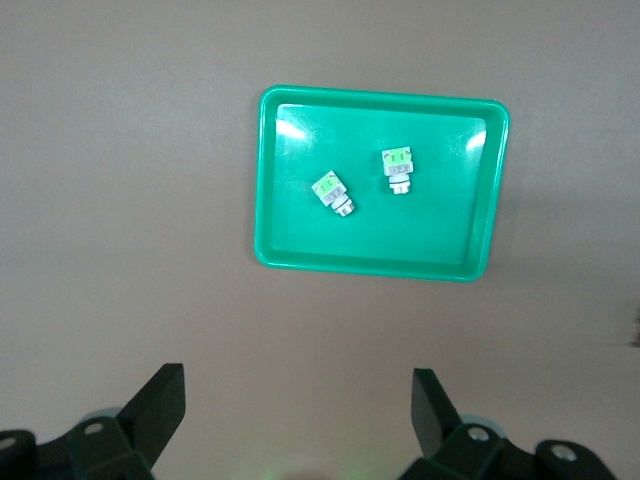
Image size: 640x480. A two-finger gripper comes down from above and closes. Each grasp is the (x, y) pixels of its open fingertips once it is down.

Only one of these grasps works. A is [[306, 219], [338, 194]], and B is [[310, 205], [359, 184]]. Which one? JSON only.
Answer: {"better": "B", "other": "finger_hits_object"}

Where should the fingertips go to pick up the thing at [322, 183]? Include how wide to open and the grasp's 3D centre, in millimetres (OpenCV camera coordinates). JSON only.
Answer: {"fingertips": [[319, 206], [351, 182]], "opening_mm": 58, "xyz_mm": [17, -71, 560]}

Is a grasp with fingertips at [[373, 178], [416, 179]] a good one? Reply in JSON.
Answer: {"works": true}

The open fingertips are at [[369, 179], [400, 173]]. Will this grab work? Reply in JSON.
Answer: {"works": false, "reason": "finger_hits_object"}

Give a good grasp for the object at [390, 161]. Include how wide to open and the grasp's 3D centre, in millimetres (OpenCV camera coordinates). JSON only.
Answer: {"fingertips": [[376, 174], [417, 167]], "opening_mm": 59, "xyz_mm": [104, -104, 551]}

